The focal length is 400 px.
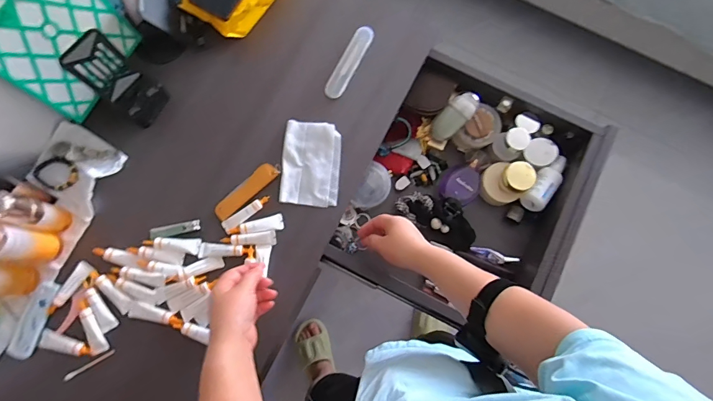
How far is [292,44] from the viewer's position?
27.57 inches

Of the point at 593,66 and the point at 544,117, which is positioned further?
the point at 593,66

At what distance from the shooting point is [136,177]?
25.15 inches

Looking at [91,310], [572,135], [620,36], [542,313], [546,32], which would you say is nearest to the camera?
[542,313]

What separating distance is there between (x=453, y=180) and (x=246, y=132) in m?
0.379

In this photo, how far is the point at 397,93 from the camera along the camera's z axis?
69.2cm

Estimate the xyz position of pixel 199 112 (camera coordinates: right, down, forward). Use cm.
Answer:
(-26.2, -14.7, 67.2)

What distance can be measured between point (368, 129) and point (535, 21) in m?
1.223

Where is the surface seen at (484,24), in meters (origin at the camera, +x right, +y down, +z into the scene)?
(0.528, -0.728, 1.661)

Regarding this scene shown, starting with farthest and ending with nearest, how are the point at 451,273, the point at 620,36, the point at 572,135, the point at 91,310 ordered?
the point at 620,36
the point at 572,135
the point at 91,310
the point at 451,273

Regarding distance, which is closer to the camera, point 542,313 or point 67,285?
point 542,313

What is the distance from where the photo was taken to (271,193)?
63.5 cm

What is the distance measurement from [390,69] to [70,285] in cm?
60.8

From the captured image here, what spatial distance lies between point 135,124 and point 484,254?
0.648m

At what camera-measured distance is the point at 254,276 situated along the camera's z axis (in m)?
0.528

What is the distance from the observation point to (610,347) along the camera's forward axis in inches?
14.49

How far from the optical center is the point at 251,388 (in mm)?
449

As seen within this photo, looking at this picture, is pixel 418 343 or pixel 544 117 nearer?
pixel 418 343

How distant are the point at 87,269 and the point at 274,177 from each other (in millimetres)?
312

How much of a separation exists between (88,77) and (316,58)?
1.115ft

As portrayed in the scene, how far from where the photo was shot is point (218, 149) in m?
0.662

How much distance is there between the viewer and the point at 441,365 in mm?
487

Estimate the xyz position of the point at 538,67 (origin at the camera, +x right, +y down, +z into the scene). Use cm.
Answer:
(78.1, -56.8, 172.2)
